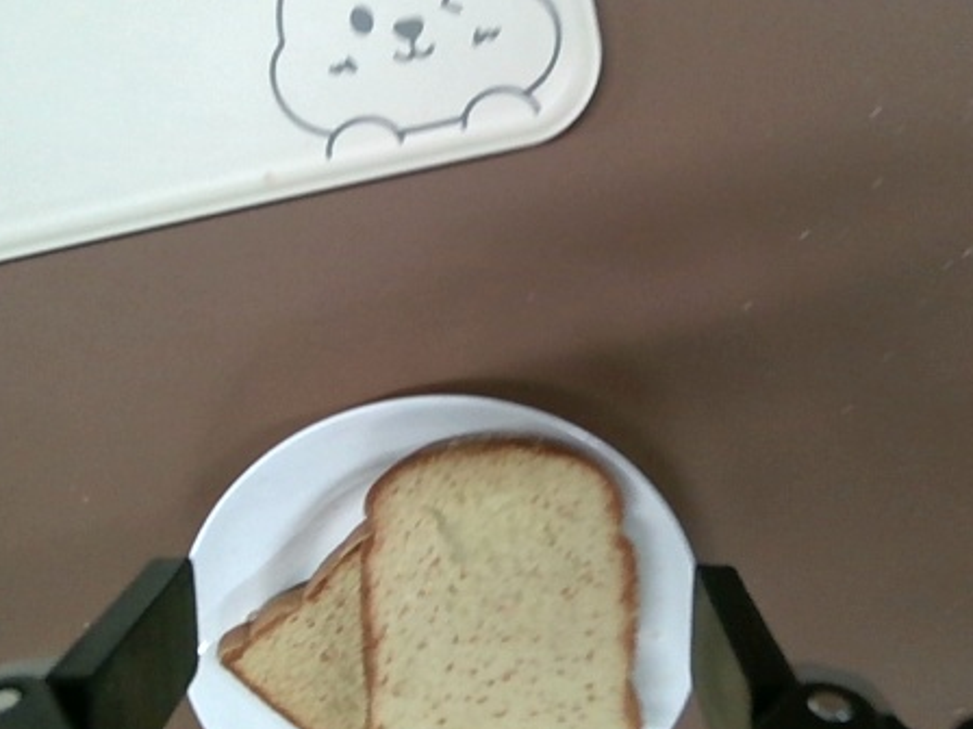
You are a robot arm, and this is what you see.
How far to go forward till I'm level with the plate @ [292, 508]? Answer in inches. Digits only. 7.3
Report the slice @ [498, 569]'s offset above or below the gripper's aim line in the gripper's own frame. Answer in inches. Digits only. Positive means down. +2.8
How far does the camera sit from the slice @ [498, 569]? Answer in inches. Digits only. 12.8
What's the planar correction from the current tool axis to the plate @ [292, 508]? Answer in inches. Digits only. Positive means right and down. [-3.1, +2.3]
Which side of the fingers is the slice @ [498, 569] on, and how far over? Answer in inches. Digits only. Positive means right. +0.4
